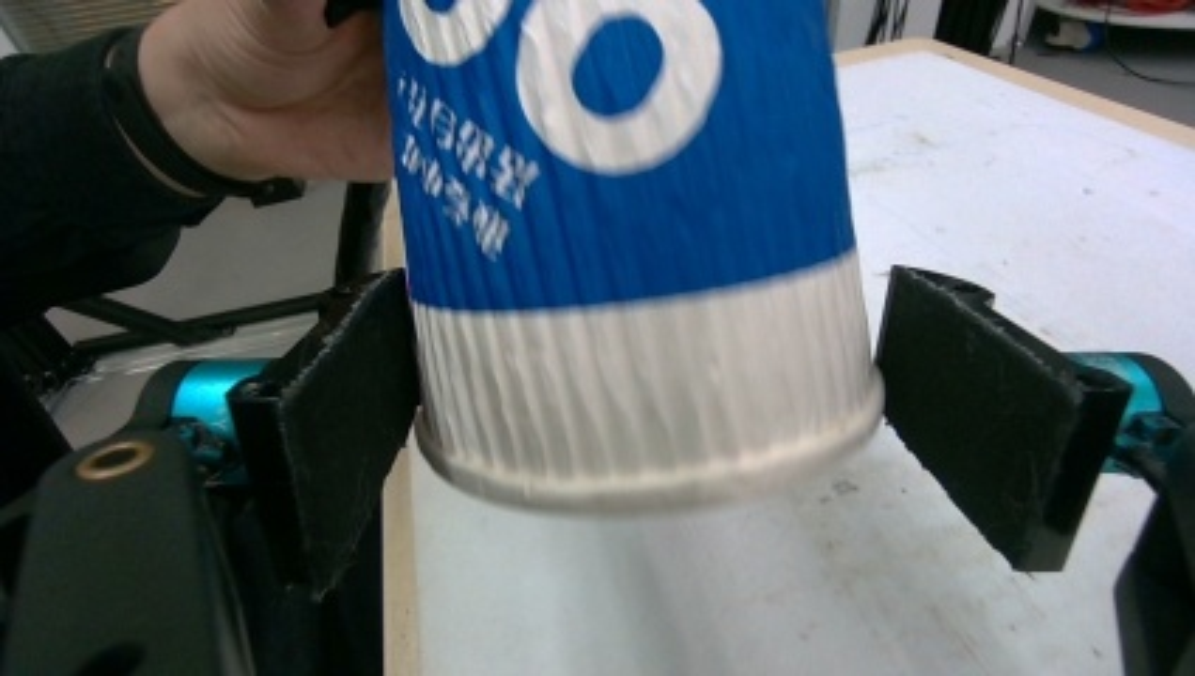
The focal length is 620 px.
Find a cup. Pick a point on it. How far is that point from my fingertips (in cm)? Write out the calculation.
Where the fingertips would meet: pixel (645, 373), depth: about 11.2 cm
Cup: pixel (621, 212), depth: about 7.3 cm
Forward = object depth - fingertip depth = 7.3 - 11.2 = -3.9 cm
Right of the fingertips: about -0.6 cm
Down from the fingertips: about -2.1 cm
Total distance = sqrt(forward^2 + right^2 + down^2) = sqrt((-3.9)^2 + (-0.6)^2 + (-2.1)^2) = 4.5 cm
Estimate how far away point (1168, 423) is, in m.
0.072
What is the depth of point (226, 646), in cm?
4.6
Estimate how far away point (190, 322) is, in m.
1.529
